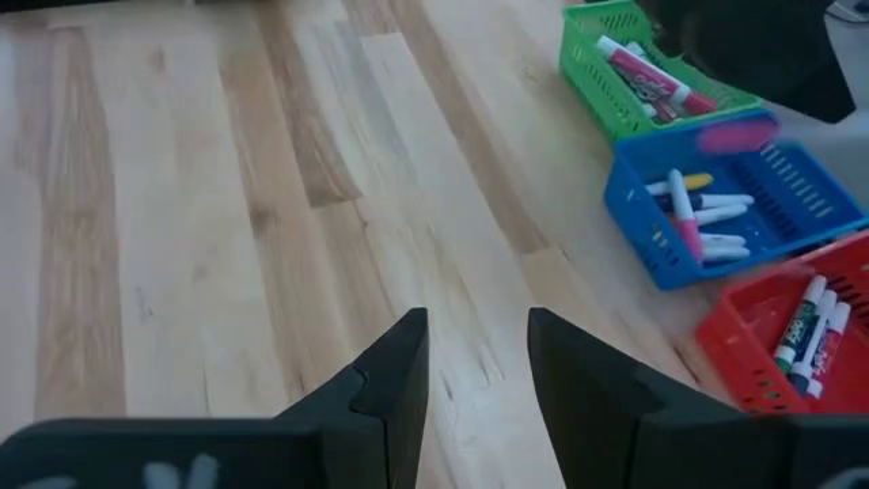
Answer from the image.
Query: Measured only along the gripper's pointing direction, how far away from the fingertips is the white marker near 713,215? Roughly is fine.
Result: 241 mm.
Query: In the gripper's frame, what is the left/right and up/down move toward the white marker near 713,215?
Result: Move the gripper 210 mm right and 43 mm down.
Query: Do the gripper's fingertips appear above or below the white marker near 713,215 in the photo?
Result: In the photo, the gripper's fingertips are below the white marker near 713,215.
